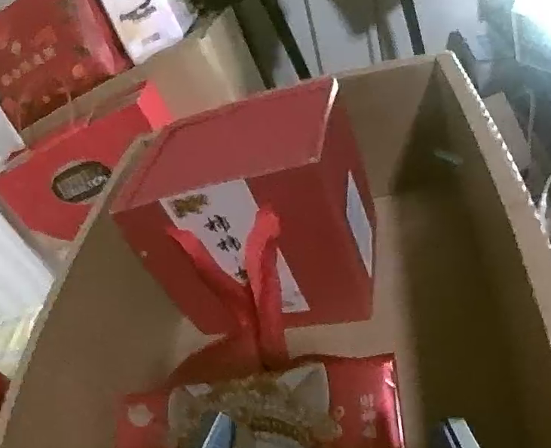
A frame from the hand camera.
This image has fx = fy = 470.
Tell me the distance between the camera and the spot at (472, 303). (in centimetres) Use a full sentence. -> From where the picture was taken, the spot at (472, 303) is about 25.1 centimeters away.
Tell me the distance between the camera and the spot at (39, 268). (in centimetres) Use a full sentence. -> From where the picture was taken, the spot at (39, 268) is about 69.4 centimeters away.
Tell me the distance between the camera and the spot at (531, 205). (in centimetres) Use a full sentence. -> From where the picture was taken, the spot at (531, 205) is about 15.5 centimeters away.
